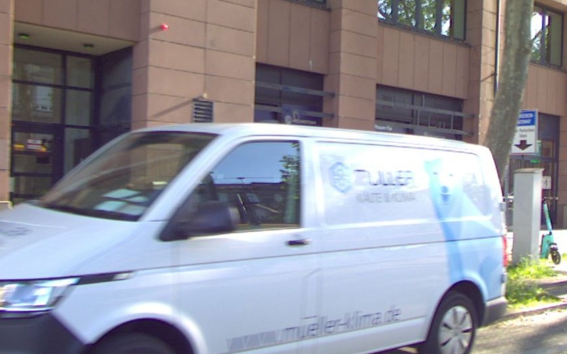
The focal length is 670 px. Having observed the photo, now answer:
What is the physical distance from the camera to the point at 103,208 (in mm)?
3890

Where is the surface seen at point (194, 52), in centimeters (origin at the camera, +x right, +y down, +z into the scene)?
(-177, -237, 1334)

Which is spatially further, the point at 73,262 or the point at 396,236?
the point at 396,236

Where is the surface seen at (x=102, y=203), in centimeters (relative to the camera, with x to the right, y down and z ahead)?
(-107, 16, 398)

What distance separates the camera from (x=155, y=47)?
1281cm

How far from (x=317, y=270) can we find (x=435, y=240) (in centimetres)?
131

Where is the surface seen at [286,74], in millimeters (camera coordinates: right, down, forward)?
(78, -2286, 15553)

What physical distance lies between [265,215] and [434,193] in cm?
158

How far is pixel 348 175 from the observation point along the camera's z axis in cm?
488

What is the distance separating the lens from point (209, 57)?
1359 cm

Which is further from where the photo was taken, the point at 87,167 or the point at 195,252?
the point at 87,167

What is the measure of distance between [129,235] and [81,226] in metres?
0.26

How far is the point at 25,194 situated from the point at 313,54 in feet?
38.1

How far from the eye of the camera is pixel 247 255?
4.20 metres

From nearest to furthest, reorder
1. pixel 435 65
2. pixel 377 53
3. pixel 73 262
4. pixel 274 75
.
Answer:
1. pixel 73 262
2. pixel 274 75
3. pixel 377 53
4. pixel 435 65

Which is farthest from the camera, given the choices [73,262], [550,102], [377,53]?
[550,102]

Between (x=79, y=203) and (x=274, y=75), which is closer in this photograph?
(x=79, y=203)

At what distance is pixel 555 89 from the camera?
2268cm

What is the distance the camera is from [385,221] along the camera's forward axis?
5.06 m

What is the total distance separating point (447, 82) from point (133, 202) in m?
16.3

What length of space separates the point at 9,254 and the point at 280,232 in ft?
5.45

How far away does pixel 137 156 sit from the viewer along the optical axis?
14.3ft

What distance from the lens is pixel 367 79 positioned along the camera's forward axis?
1644 centimetres
